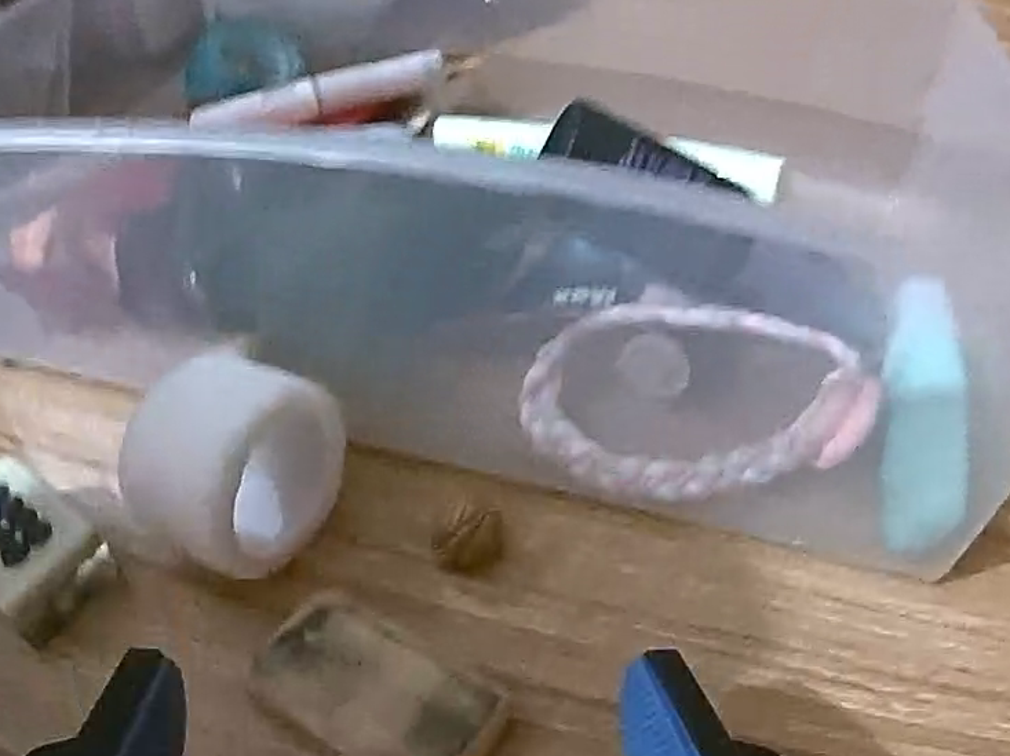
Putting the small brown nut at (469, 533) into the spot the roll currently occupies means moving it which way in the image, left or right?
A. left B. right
A.
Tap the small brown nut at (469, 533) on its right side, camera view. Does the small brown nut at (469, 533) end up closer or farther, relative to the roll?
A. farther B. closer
B.
